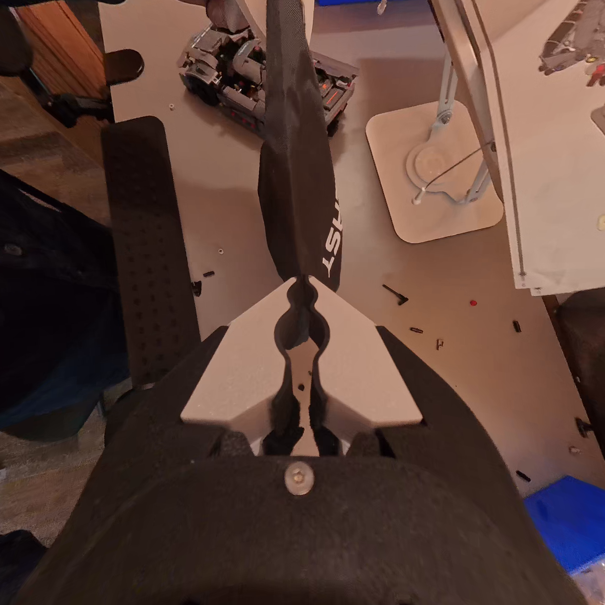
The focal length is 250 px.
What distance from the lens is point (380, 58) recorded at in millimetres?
437

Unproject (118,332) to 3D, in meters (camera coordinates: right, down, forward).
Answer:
(-0.344, 0.056, 0.475)

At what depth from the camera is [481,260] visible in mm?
380

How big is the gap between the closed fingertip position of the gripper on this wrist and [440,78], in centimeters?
51.0

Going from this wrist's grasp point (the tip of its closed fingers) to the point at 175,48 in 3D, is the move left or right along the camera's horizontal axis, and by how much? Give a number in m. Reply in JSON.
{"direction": "left", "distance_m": 0.226}

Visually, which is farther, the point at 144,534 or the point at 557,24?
the point at 557,24

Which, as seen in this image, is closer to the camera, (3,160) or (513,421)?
(513,421)

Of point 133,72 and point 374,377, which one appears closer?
point 374,377

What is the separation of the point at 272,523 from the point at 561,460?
0.49m

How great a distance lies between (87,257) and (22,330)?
13.8cm

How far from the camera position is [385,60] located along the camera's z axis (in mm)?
436

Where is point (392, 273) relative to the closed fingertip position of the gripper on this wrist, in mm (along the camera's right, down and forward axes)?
(135, -28, 229)

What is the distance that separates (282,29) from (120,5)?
2.050 feet

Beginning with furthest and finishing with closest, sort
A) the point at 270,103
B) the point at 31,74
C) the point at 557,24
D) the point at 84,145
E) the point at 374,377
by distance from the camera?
the point at 84,145
the point at 31,74
the point at 557,24
the point at 270,103
the point at 374,377

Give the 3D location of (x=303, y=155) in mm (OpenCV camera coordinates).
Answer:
(1, -84, 146)

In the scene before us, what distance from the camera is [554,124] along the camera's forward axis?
6.72 inches

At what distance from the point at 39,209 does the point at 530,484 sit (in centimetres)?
74.8

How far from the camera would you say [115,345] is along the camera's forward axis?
485mm

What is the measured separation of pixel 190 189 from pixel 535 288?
0.47 metres

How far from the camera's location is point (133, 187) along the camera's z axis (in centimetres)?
39.3

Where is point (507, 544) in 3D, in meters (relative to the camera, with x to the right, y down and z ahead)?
(0.034, 0.040, 0.042)

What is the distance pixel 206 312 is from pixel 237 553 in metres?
0.37

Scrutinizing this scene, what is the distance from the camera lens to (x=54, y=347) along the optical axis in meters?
0.35

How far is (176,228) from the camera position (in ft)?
1.27

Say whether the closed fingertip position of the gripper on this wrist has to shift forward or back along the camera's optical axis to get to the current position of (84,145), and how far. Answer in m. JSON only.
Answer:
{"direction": "forward", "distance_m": 0.582}

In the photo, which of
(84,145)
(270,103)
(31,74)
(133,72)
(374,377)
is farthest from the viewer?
(84,145)

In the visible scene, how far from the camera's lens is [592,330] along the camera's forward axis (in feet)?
1.05
